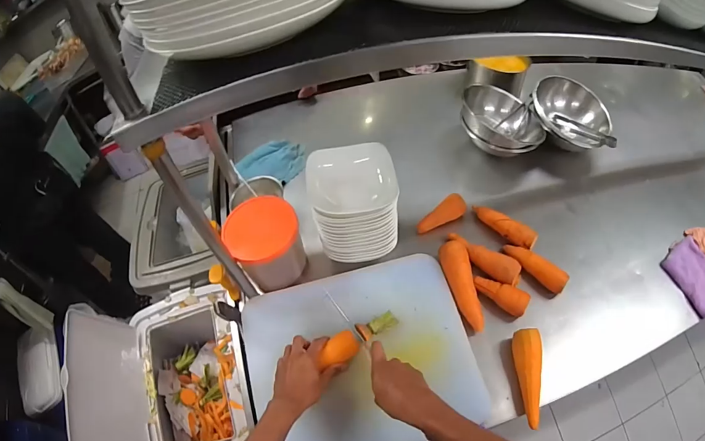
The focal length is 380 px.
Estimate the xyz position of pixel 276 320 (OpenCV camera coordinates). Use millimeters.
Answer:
(-139, 177, 663)

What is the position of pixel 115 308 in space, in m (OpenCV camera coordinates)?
(-1.320, 0.429, 1.761)

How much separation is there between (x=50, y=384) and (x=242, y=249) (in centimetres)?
131.1

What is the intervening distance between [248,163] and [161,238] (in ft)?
1.519

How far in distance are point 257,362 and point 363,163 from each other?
1.302 feet

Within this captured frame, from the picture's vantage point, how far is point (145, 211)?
1.164m

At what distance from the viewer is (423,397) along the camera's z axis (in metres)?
0.433

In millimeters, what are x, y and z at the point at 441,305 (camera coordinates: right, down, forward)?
(163, 154, 669)

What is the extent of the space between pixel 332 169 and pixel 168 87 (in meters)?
0.334

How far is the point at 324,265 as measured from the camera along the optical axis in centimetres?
79.8

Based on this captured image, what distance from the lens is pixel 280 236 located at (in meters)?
0.649

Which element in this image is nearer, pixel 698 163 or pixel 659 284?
pixel 659 284

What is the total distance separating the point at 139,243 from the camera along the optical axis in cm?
108.8

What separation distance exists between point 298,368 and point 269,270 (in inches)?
8.95

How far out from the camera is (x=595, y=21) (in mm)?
406

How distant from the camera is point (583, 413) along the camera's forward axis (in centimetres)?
117.8

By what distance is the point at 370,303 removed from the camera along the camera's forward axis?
0.670m

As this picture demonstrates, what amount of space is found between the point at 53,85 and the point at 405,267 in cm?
248.6

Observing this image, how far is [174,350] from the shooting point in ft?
3.387
